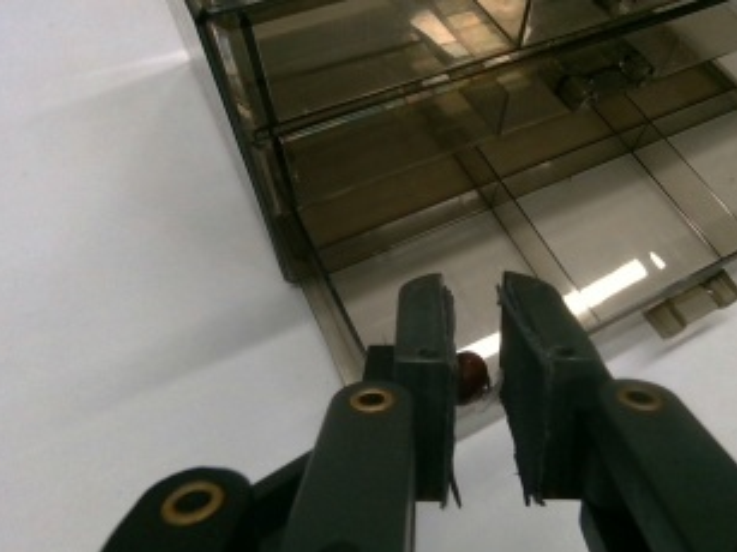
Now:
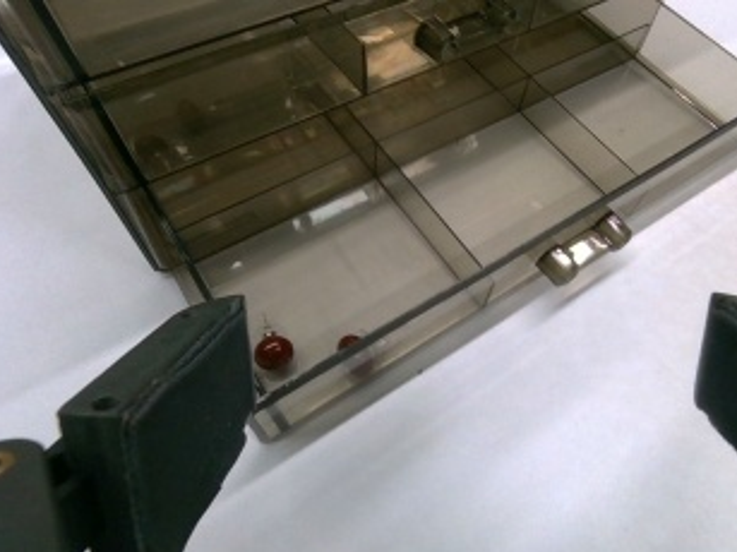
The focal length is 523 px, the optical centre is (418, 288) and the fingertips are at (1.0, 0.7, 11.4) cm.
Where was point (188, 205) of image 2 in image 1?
[327, 226]
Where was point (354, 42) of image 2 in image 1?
[501, 92]
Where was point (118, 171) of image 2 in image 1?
[278, 198]
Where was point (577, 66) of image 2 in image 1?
[692, 109]
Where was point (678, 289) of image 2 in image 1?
out of view
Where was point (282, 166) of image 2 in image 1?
[412, 195]
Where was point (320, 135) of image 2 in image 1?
[446, 168]
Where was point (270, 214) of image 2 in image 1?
[390, 237]
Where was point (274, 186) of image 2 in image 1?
[404, 213]
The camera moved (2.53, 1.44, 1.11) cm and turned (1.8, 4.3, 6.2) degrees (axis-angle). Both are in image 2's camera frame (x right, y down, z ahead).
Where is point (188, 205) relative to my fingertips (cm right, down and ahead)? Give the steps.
In image 1: (327, 226)
Lens distortion: small
Corrected for the turn = (327, 226) rotated by (-1.8, -4.3, -6.2) degrees = (281, 254)
Parallax in x = 281 - 188 = 93 px
Pixels from centre = 281 - 418 = -137 px
Depth = (focal length × move right - pixels from centre × move ahead) / parallax = (523 × 2.53 - (-137) × 1.11) / 93 = (1323.19 - (-152.07)) / 93 = 1475.26 / 93 = 15.9 cm
Right of the camera = (x - centre x) × depth / focal length = (188 - 418) × 15.9 / 523 = -7.0 cm
Down from the camera = (y - centre y) × depth / focal length = (205 - 288) × 15.9 / 523 = -2.5 cm
Offset = (right, down, depth) - fingertips = (-7.0, -2.5, 15.9) - (1.0, 0.7, 11.4) = (-8.0, -3.2, 4.5) cm
If I closed now, would that point be between the fingertips? no
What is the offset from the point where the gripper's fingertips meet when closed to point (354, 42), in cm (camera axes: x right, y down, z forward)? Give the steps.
In image 1: (501, 92)
Lens distortion: small
Corrected for the turn = (501, 92) rotated by (-1.8, -4.3, -6.2) degrees = (440, 106)
Parallax in x = 440 - 354 = 86 px
Pixels from centre = 440 - 418 = 22 px
Depth = (focal length × move right - pixels from centre × move ahead) / parallax = (523 × 2.53 - 22 × 1.11) / 86 = (1323.19 - 24.42) / 86 = 1298.77 / 86 = 15.1 cm
Right of the camera = (x - centre x) × depth / focal length = (354 - 418) × 15.1 / 523 = -1.8 cm
Down from the camera = (y - centre y) × depth / focal length = (42 - 288) × 15.1 / 523 = -7.1 cm
Offset = (right, down, depth) - fingertips = (-1.8, -7.1, 15.1) - (1.0, 0.7, 11.4) = (-2.8, -7.8, 3.7) cm
If I closed now, would that point be between the fingertips? no
